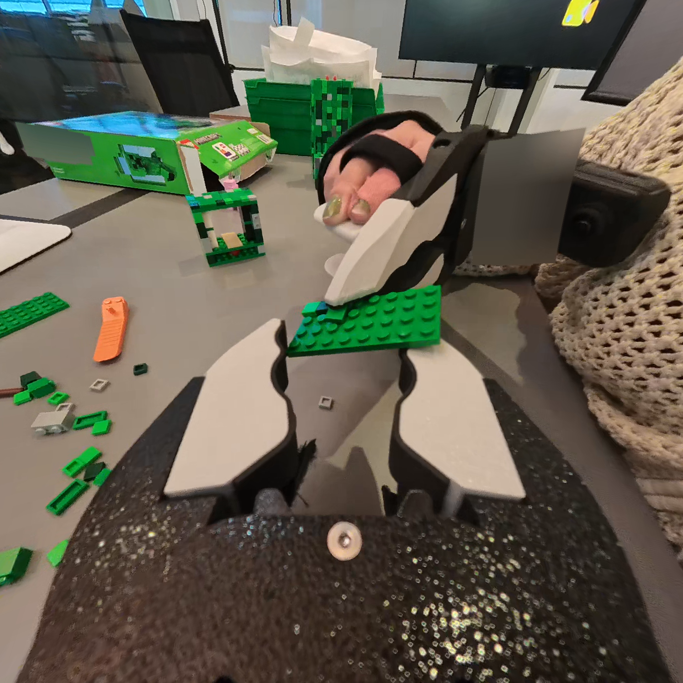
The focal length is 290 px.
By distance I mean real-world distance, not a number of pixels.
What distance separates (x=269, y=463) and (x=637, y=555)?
0.194 metres

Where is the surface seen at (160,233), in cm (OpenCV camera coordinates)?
(-23.3, -13.9, 37.0)

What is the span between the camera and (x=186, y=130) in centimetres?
45.6

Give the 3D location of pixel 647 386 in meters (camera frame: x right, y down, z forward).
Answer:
(0.154, 0.023, 0.144)

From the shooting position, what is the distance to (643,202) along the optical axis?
13.3cm

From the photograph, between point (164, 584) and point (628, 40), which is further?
point (628, 40)

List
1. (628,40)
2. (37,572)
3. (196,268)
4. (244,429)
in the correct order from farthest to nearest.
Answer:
1. (628,40)
2. (196,268)
3. (37,572)
4. (244,429)

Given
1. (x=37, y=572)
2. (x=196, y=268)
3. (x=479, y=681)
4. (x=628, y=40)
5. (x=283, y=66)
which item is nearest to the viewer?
(x=479, y=681)

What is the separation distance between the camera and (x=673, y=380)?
0.427 feet

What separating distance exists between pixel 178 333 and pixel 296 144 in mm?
622

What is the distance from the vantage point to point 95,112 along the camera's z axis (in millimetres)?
2929

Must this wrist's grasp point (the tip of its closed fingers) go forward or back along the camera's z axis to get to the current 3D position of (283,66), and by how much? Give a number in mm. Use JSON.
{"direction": "forward", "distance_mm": 416}

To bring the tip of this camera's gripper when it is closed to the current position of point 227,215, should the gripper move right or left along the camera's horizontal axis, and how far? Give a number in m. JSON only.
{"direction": "left", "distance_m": 0.168}

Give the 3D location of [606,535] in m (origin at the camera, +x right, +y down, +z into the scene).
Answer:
(0.050, 0.037, 0.054)

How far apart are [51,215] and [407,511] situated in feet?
1.881

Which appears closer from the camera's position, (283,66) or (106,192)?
(106,192)

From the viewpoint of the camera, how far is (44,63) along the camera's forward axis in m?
2.687

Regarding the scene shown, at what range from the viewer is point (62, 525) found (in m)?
0.141

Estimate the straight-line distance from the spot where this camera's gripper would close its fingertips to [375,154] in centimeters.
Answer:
8.7

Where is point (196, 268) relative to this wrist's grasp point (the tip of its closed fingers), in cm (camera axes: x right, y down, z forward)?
(-16.0, -7.0, 16.9)

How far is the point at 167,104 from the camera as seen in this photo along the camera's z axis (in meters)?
1.270

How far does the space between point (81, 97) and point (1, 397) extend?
4330mm

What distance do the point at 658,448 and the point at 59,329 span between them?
408 mm

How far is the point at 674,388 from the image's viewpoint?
0.130 meters

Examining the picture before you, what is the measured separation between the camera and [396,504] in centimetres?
15.3

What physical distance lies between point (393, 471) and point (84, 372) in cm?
23.9

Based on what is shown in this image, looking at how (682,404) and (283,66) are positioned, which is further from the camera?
(283,66)
